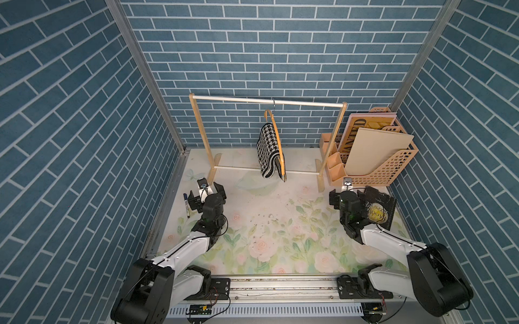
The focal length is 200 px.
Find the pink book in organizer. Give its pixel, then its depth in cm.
(355, 121), 97.3 cm
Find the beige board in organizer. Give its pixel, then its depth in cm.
(372, 145), 92.8 cm
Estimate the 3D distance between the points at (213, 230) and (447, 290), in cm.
60.7
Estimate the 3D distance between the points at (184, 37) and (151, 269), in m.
0.832
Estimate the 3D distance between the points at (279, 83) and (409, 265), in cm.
83.8
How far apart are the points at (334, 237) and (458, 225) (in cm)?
43.4
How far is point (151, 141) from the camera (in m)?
0.967
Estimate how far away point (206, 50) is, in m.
0.838
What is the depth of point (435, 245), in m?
0.467
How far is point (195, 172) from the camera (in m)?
1.109
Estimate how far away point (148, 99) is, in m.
0.934
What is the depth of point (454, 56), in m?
0.723
